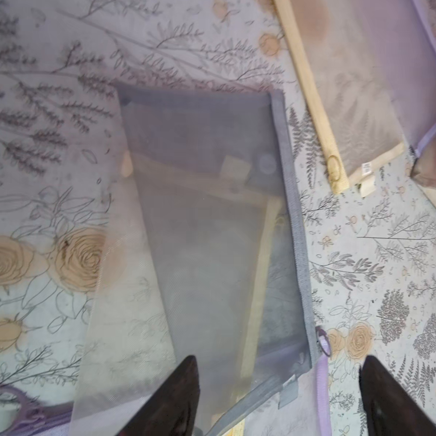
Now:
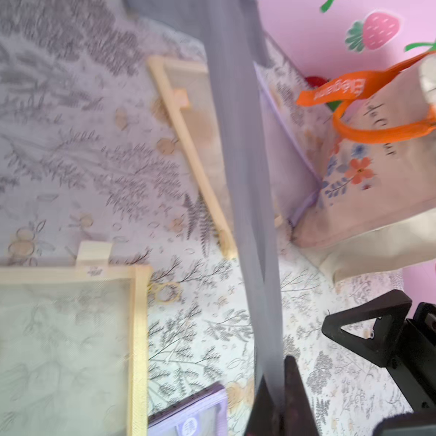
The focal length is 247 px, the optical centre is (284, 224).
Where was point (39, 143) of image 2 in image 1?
[140, 40]
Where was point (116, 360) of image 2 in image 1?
[223, 287]
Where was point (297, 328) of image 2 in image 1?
[409, 283]
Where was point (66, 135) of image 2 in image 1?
[165, 30]
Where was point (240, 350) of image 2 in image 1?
[343, 298]
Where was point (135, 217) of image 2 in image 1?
[238, 134]
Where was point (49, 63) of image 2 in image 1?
out of view
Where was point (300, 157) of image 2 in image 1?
out of view
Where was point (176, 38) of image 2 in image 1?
out of view
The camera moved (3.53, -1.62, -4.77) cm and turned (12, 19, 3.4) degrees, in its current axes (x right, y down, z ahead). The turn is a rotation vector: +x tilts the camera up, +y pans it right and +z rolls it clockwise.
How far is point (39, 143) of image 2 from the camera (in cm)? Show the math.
Same point in image 1: (140, 40)
Lens distortion: small, but non-square pixels can throw off triangulation
Depth by eye ≈ 19.2 cm
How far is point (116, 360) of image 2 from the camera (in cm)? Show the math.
Same point in image 1: (223, 287)
Lens distortion: small, but non-square pixels can throw off triangulation
Depth by eye ≈ 20.4 cm
